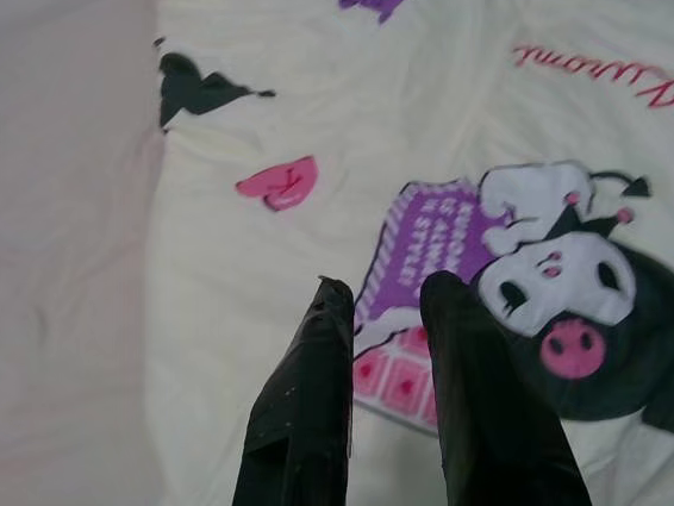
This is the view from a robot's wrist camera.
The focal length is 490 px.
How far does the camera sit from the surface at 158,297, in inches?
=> Roughly 14.4 in from the viewpoint.
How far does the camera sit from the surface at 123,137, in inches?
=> Roughly 24.3 in from the viewpoint.
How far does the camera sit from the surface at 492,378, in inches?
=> Roughly 2.8 in from the viewpoint.
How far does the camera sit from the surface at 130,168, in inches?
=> Roughly 22.7 in from the viewpoint.
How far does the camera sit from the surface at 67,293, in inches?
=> Roughly 20.0 in from the viewpoint.
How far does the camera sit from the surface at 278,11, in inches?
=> Roughly 22.4 in from the viewpoint.
